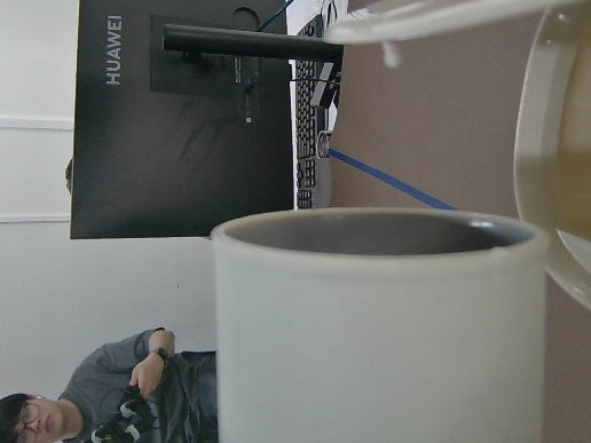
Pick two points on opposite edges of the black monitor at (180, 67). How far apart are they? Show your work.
Real size ≈ 31.2 cm
Endpoints: (77, 67), (288, 67)
Apparent size = 288 - 77 = 211 px
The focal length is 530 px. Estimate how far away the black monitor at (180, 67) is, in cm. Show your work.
Distance = focal length · real size / apparent size = 530 · 31.2 / 211 = 78.4 cm
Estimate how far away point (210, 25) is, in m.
0.829
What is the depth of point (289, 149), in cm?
83.8
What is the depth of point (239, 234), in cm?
16.5
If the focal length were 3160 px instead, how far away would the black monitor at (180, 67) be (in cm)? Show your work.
Distance = focal length · real size / apparent size = 3160 · 31.2 / 211 = 467.3 cm
